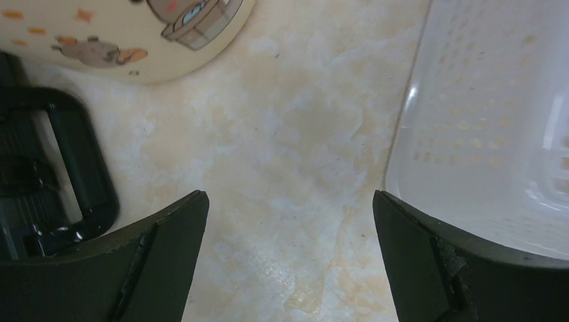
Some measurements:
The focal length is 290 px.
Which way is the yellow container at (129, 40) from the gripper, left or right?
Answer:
left
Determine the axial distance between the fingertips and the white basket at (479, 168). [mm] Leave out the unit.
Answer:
58
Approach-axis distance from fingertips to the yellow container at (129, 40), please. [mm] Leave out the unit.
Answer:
73
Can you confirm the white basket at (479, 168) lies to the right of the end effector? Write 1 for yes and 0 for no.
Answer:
1
